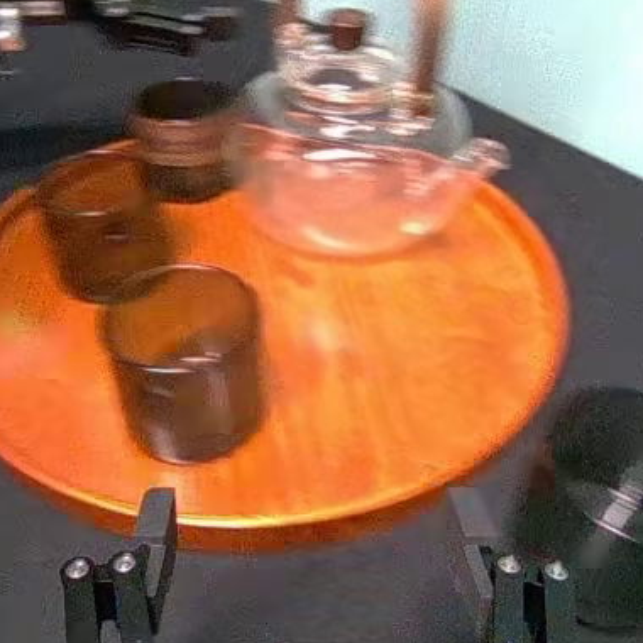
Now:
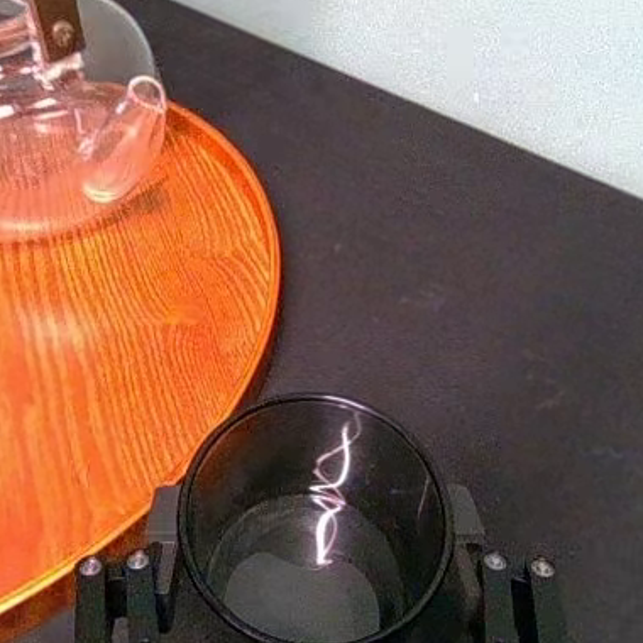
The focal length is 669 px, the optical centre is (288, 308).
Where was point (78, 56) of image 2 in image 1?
[428, 120]
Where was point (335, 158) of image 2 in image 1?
[594, 230]
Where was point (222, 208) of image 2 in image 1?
[500, 256]
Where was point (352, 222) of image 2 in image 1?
[614, 283]
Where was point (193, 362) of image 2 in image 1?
[487, 369]
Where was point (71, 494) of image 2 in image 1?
[398, 447]
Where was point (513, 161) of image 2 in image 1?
out of view
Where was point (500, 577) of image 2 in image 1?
on the gripper
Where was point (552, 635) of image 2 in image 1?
on the gripper
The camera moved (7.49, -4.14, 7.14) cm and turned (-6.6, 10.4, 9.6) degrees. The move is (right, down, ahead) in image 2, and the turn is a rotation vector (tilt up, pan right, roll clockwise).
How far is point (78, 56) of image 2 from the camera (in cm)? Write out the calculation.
In image 1: (428, 120)
Lens distortion: small
With the camera's turn undone = (428, 120) rotated by (6.6, -10.4, -9.6) degrees = (268, 27)
Parallax in x = 268 - 78 = 190 px
Pixels from centre = 268 - 288 = -20 px
Depth = (focal length × move right - pixels from centre × move ahead) / parallax = (669 × 7.49 - (-20) × 7.14) / 190 = (5010.81 - (-142.8)) / 190 = 5153.61 / 190 = 27.1 cm
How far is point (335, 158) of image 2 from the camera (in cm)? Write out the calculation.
In image 1: (594, 230)
Lens distortion: small
With the camera's turn undone = (594, 230) rotated by (6.6, -10.4, -9.6) degrees = (440, 119)
Parallax in x = 440 - 335 = 105 px
Pixels from centre = 440 - 288 = 152 px
Depth = (focal length × move right - pixels from centre × move ahead) / parallax = (669 × 7.49 - 152 × 7.14) / 105 = (5010.81 - 1085.28) / 105 = 3925.53 / 105 = 37.4 cm
